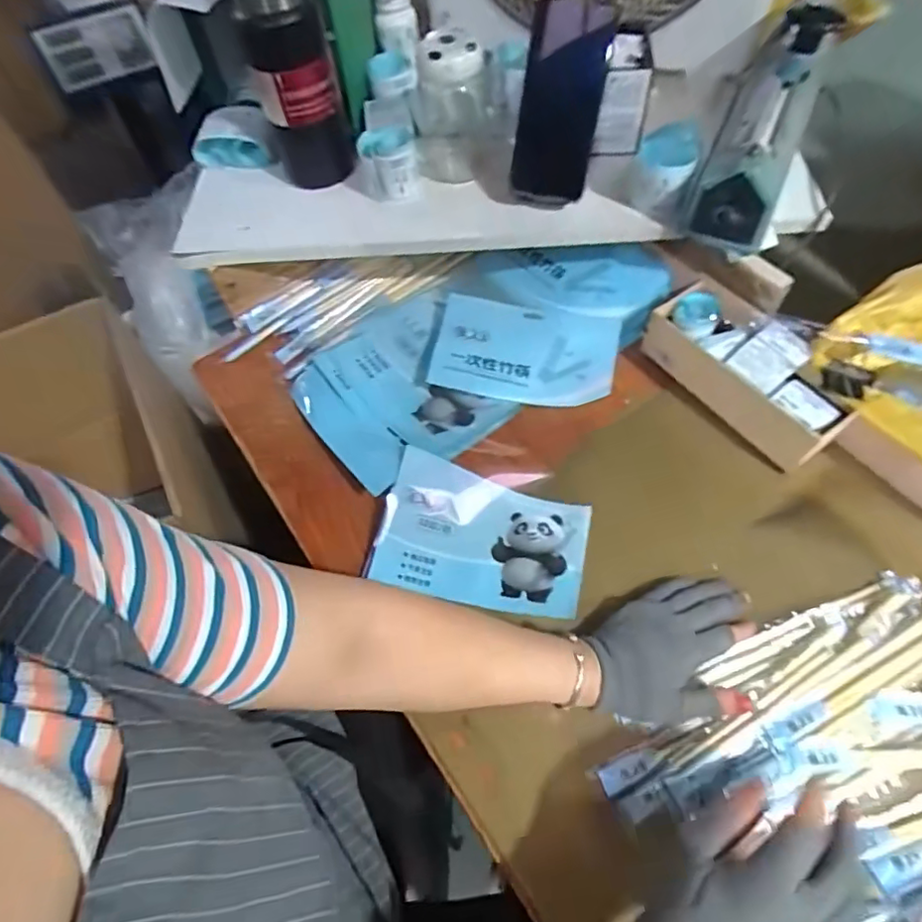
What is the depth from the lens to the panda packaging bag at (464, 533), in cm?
56.7
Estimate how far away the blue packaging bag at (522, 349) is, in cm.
64.9
